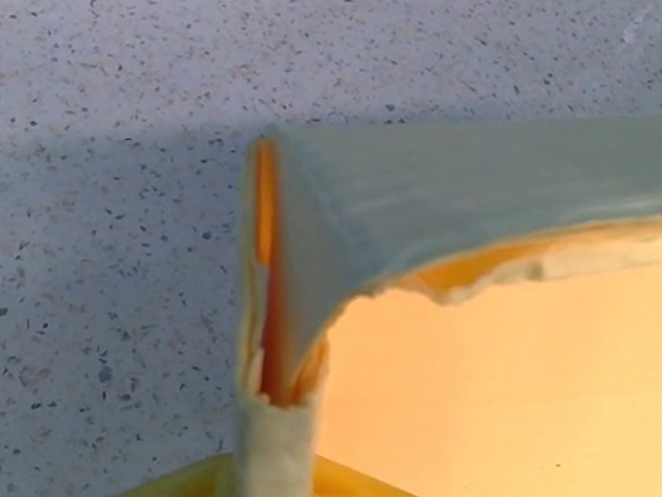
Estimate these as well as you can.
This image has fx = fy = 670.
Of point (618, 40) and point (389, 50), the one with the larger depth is point (618, 40).
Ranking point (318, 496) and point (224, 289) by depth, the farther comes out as point (224, 289).
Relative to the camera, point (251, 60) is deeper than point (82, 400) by 9.5 cm.
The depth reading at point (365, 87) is 30.3 cm.
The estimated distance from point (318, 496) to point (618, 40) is 36.9 cm.
